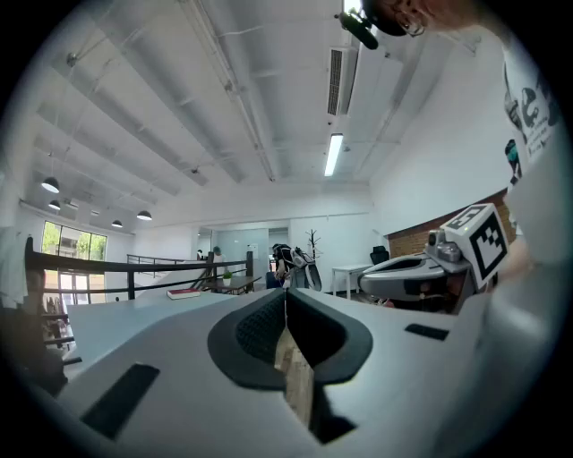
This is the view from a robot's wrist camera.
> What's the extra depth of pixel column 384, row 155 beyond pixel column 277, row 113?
approx. 0.65 m
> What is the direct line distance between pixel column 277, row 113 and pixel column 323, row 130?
approx. 1.03 m
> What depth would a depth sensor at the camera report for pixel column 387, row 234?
approx. 3.13 m
